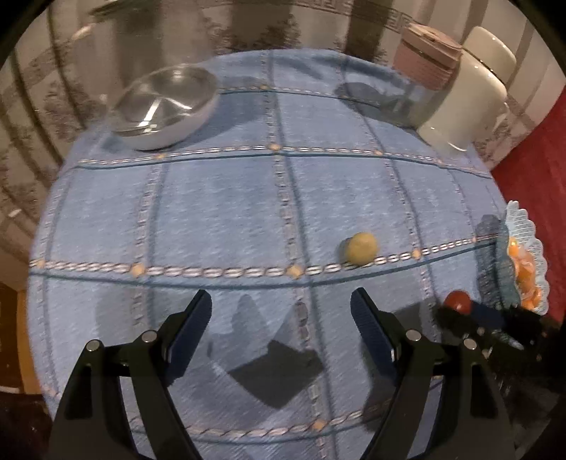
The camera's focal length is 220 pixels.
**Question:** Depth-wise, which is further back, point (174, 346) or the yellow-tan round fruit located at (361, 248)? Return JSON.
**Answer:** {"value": "yellow-tan round fruit located at (361, 248)"}

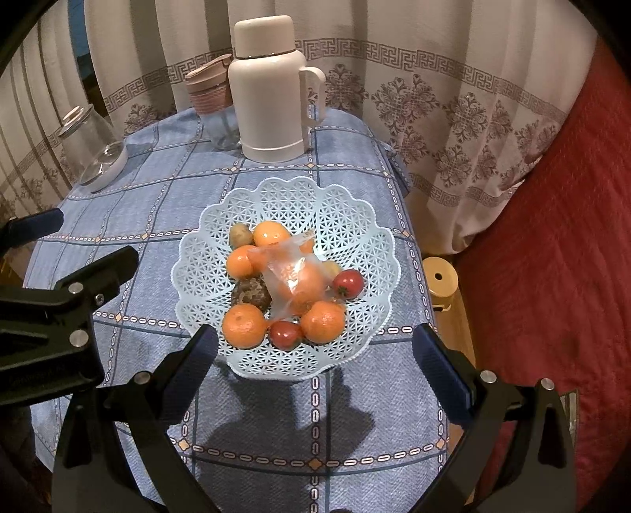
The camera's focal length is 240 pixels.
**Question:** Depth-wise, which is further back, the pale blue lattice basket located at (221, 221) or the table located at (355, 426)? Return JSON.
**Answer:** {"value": "pale blue lattice basket"}

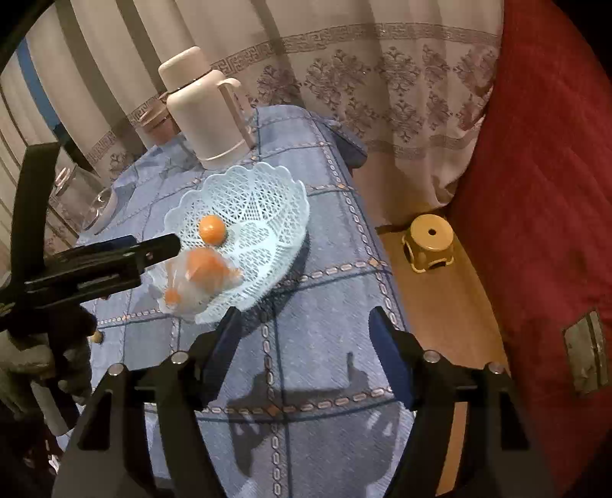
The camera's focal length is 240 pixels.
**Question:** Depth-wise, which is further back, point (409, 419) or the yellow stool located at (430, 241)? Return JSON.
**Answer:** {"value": "yellow stool located at (430, 241)"}

